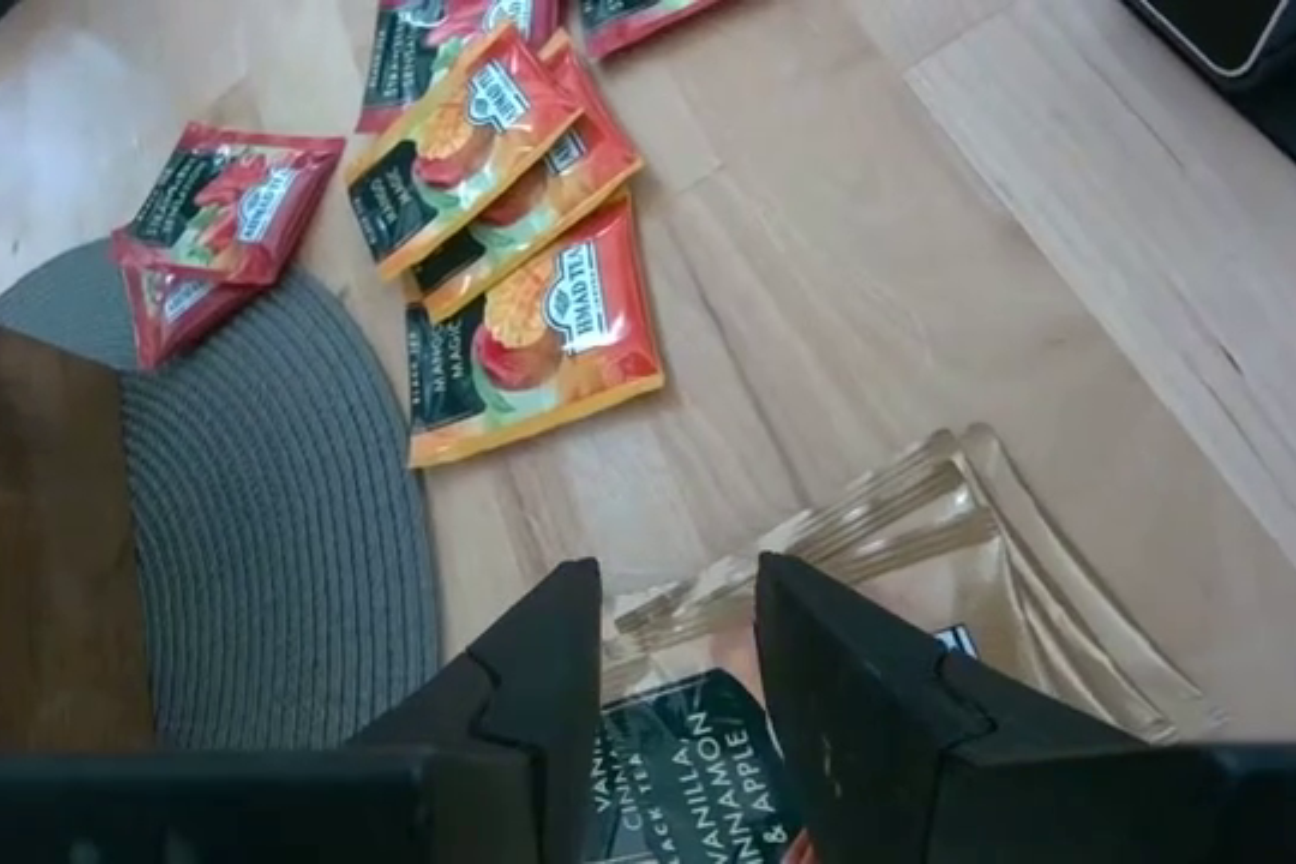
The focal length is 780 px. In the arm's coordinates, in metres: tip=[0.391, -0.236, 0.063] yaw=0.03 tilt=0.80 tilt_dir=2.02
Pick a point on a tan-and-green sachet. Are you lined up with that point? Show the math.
Tan-and-green sachet: pixel (670, 750)
Going straight down, the gripper lands at: (771, 632)
Gap right in the picture ~ -0.023 m
Gap up in the picture ~ -0.024 m
Picture right, in the arm's axes = (cos(yaw), sin(yaw)) = (cos(0.03), sin(0.03)) = (1.000, 0.030)
Picture up, in the arm's axes = (-sin(yaw), cos(yaw)) = (-0.030, 1.000)
Move = gap right * picture right + gap up * picture up = -0.023 * (1.000, 0.030) + (-0.024) * (-0.030, 1.000) = (-0.022, -0.025) m
New position = tip + move = (0.391, -0.236) + (-0.022, -0.025) = (0.369, -0.261) m
Length of the move = sqrt((-0.022)**2 + (-0.025)**2) = 0.033 m
Lined up (within 0.02 m)? 0.033 >= 0.02, so no
